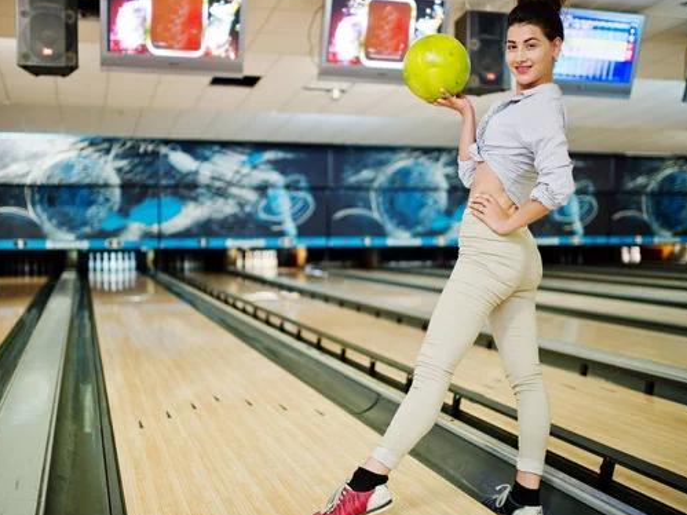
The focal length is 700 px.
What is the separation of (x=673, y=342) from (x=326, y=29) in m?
2.65

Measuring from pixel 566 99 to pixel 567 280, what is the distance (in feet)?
7.75

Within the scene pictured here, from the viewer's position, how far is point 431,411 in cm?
155

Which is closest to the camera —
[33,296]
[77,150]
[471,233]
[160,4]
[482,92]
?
[471,233]

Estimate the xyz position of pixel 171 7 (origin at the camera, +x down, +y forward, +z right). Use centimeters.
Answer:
(-132, 369, -91)

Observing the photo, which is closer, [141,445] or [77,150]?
[141,445]

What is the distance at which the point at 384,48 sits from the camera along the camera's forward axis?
4110 mm

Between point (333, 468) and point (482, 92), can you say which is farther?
point (482, 92)

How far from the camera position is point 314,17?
4.43 metres

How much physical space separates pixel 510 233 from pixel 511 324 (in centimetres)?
23

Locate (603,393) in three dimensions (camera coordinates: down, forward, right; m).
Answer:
(0.58, 3.05, 1.11)

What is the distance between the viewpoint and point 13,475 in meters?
1.88

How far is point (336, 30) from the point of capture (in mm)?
4003

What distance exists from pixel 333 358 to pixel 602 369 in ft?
4.50

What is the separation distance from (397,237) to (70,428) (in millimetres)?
8802

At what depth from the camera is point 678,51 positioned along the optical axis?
5.37 meters

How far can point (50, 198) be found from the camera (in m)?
9.33

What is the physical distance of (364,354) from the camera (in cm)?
369

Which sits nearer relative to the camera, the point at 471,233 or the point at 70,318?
the point at 471,233

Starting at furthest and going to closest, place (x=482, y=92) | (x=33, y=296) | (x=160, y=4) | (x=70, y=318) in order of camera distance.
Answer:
(x=33, y=296) → (x=70, y=318) → (x=482, y=92) → (x=160, y=4)

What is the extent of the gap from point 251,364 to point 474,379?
1.15 m

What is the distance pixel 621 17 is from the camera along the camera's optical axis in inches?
176

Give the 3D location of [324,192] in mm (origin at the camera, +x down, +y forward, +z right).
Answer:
(-998, 10710, -296)
